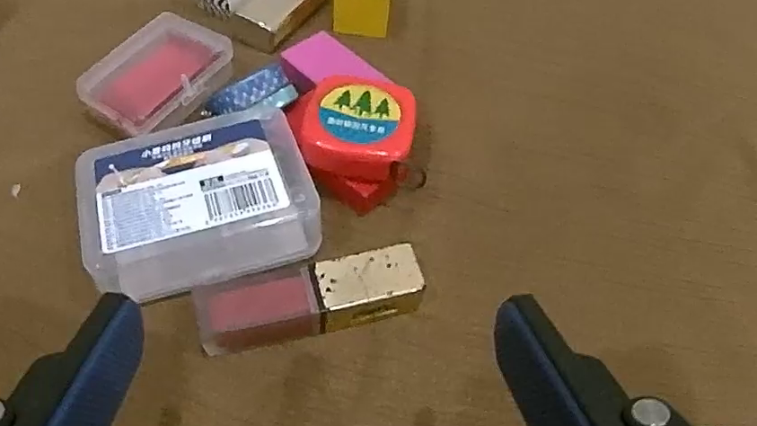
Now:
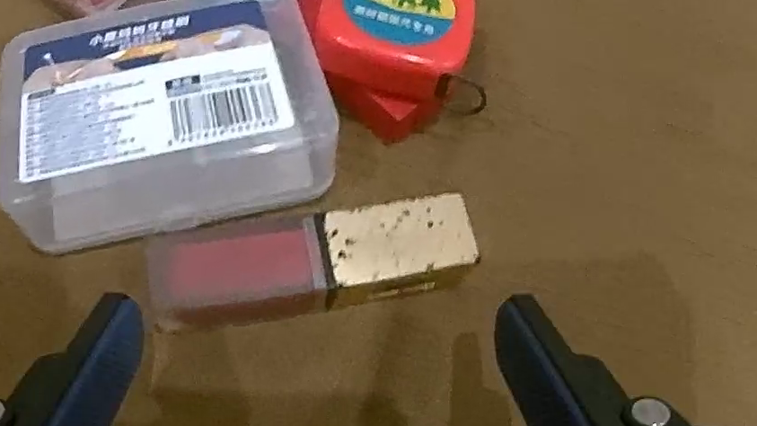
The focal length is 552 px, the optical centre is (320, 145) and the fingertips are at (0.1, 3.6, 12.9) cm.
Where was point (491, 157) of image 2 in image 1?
[439, 220]
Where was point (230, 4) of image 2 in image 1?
[239, 123]
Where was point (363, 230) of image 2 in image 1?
[342, 273]
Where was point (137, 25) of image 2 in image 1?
[174, 142]
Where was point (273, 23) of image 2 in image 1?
[270, 135]
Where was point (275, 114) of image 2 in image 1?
[276, 199]
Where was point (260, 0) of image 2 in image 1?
[260, 119]
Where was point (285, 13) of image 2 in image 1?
[278, 127]
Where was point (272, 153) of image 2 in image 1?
[275, 225]
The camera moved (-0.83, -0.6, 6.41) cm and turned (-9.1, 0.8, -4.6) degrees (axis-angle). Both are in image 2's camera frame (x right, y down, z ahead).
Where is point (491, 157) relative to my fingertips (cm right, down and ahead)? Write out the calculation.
Match in image 1: (439, 220)
Lens distortion: small
With the camera's turn undone = (439, 220) rotated by (9.1, -0.8, 4.6) degrees = (427, 141)
Shift in x = 427 - 491 = -64 px
Pixels from centre = 427 - 320 = 107 px
Depth = (focal length · move right - pixels from centre · move ahead) / shift = (552 · (-0.83) - 107 · 6.41) / (-64) = (-458.16 - 685.87) / (-64) = -1144.03 / (-64) = 17.9 cm
Right of the camera ≈ 5.7 cm
Down from the camera ≈ 0.4 cm
From the fingertips = (right, down, depth) - fingertips = (5.7, 0.4, 17.9) - (0.1, 3.6, 12.9) = (5.6, -3.2, 5.0) cm
Would closing now pinch that exact spot? no
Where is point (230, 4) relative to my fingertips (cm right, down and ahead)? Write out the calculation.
Match in image 1: (239, 123)
Lens distortion: too large to triangulate
Depth ≈ 15.0 cm
Right of the camera ≈ -2.5 cm
Down from the camera ≈ -4.0 cm
From the fingertips = (right, down, depth) - fingertips = (-2.5, -4.0, 15.0) - (0.1, 3.6, 12.9) = (-2.6, -7.6, 2.1) cm
Would closing now pinch that exact spot? no
